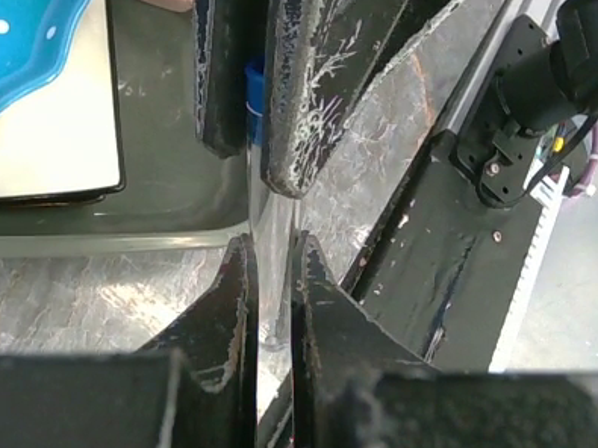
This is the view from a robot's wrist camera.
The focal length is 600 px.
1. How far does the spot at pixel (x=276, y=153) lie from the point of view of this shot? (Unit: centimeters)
11.0 cm
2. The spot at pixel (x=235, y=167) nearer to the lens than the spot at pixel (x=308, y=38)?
no
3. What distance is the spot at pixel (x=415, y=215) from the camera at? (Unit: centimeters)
44.1 cm
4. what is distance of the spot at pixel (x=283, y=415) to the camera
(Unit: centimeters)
36.0 cm
